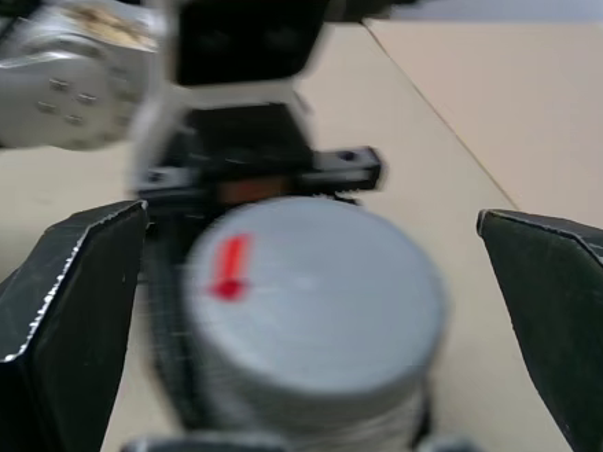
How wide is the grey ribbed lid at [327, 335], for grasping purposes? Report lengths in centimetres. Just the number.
4.7
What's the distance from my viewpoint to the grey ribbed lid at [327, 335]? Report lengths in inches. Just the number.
3.7
